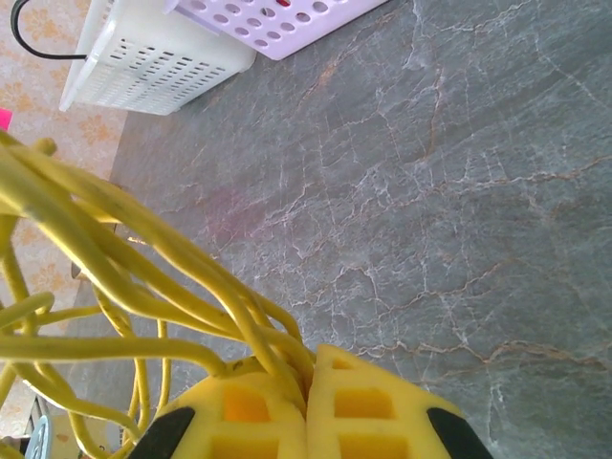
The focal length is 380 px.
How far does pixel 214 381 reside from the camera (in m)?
0.07

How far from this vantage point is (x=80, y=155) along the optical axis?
0.68 m

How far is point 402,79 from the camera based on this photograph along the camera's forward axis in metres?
0.18

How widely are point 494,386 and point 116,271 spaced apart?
0.364 ft

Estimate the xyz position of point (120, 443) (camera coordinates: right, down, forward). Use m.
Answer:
(-0.143, 0.164, 0.280)

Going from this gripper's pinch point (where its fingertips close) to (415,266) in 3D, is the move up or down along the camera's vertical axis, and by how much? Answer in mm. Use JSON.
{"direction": "up", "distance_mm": 20}

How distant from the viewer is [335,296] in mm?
173

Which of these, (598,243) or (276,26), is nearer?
(598,243)

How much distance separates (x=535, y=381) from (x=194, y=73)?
310mm

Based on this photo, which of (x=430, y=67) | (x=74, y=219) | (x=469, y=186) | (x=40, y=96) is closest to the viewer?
(x=74, y=219)

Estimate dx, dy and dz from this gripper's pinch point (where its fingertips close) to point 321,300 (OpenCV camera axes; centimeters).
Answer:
(0.5, 0.0, 8.6)

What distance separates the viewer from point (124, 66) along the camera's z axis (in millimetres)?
280

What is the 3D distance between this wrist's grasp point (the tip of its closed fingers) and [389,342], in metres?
0.06

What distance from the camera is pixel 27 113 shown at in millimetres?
627

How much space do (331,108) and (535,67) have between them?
10.6 centimetres

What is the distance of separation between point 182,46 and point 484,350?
263mm

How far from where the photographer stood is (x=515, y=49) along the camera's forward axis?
136 millimetres

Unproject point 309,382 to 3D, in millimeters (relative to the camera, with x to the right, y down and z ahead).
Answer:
(0, 31, 74)

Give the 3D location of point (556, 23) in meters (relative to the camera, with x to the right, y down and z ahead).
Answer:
(0.085, -0.070, 0.128)

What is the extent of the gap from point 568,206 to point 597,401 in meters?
0.05

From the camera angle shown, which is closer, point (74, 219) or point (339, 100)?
point (74, 219)

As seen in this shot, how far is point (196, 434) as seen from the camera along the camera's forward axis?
0.06 metres

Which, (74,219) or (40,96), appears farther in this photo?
(40,96)

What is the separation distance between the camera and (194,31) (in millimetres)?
254

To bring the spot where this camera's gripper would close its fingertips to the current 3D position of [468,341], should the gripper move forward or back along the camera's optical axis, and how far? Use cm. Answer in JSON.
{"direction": "forward", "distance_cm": 3.0}

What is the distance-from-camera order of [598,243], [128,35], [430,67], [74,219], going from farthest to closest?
[128,35] > [430,67] > [598,243] > [74,219]
